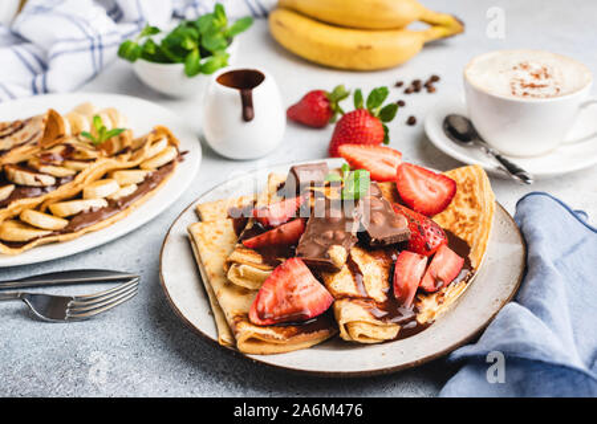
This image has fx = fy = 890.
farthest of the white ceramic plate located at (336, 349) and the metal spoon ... metal spoon
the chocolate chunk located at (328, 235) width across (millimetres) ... 34
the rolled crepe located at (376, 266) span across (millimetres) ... 96
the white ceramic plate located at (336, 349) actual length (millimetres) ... 221
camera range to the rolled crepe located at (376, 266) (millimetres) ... 608
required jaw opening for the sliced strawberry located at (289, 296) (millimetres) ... 37
